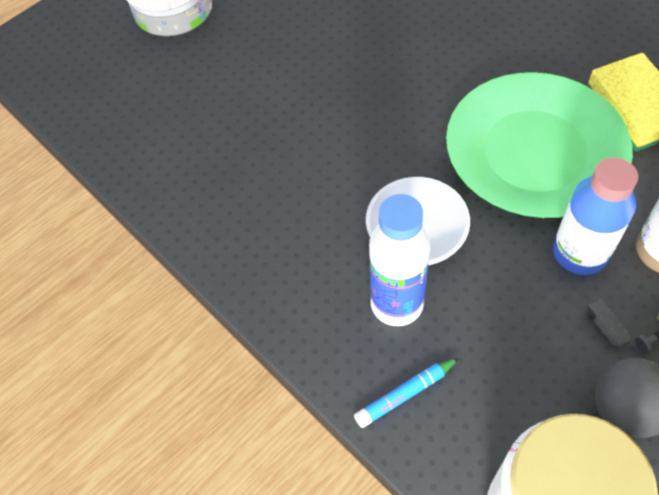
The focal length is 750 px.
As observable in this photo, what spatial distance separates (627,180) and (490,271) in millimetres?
139

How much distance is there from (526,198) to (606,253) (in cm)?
8.8

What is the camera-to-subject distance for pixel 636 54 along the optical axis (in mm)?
744

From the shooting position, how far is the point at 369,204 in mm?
647

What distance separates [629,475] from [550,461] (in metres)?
0.045

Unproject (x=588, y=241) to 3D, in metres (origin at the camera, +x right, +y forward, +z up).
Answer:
(0.201, 0.583, 0.005)

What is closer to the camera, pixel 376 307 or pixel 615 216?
pixel 615 216

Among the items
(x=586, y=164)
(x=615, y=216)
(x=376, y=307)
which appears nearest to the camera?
(x=615, y=216)

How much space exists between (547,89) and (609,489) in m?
0.402

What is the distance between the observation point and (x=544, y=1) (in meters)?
0.788

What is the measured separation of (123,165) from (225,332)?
706 mm

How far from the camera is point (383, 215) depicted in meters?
0.506

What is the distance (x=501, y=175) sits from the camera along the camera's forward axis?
67.6 centimetres

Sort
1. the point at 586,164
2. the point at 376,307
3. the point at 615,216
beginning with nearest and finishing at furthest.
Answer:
the point at 615,216 < the point at 376,307 < the point at 586,164

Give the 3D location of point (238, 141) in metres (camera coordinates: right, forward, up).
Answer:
(-0.086, 0.718, 0.101)

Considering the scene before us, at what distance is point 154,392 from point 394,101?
0.807 m

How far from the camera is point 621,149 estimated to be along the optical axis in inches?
26.36

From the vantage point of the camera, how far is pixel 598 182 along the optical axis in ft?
1.776

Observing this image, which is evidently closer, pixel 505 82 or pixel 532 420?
pixel 532 420

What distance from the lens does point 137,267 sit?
1458 millimetres

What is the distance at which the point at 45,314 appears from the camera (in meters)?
1.417

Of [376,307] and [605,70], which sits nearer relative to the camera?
[376,307]

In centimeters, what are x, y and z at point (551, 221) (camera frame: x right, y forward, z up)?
(19.3, 65.4, 2.3)
